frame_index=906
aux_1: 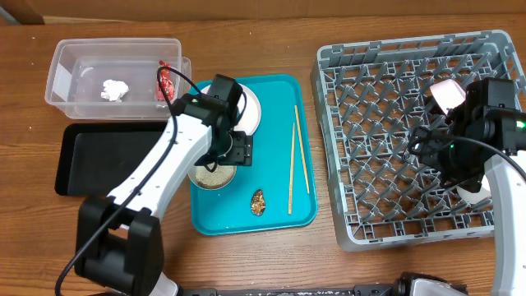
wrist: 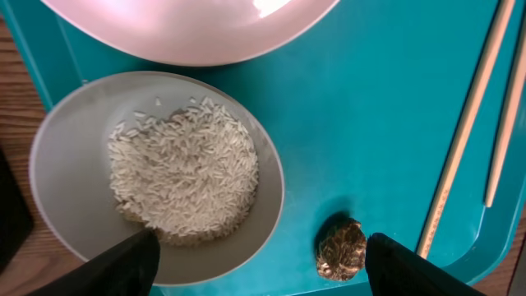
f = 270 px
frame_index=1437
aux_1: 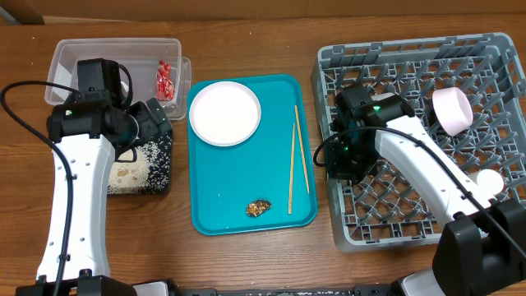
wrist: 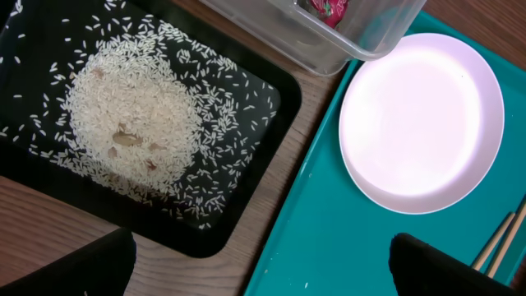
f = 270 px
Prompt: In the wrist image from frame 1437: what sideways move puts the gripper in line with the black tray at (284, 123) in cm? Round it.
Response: right by 2

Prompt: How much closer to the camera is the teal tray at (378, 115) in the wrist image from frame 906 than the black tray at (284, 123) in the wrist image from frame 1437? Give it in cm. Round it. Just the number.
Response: 8

